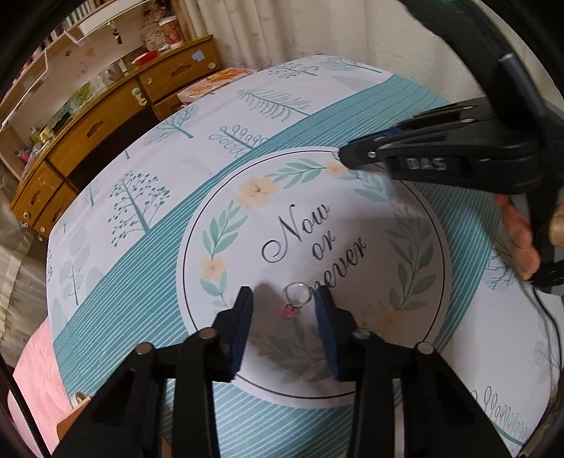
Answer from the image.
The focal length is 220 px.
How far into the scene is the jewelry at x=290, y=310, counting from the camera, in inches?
5.1
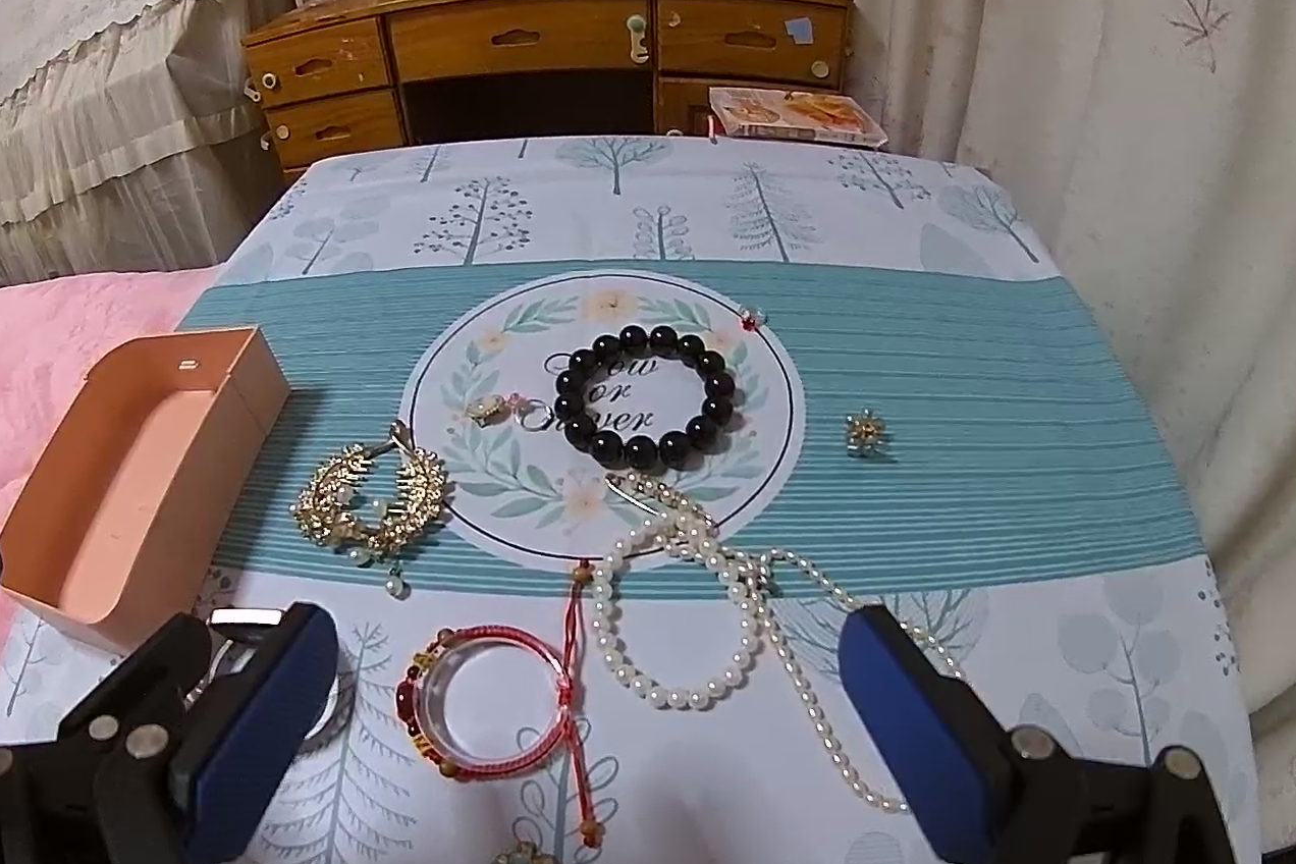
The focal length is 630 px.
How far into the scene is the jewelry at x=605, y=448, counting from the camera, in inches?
11.0
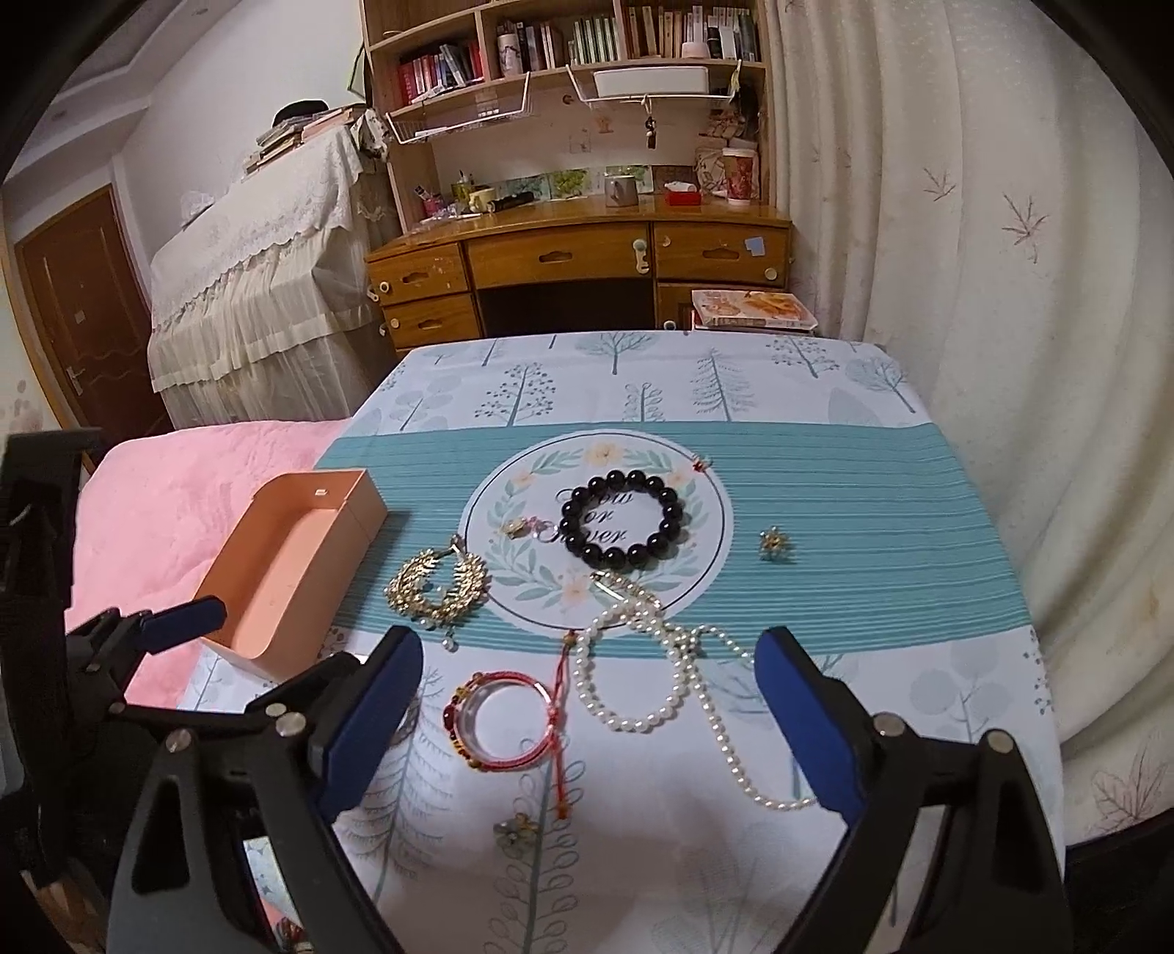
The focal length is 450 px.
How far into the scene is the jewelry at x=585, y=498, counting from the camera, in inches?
13.3
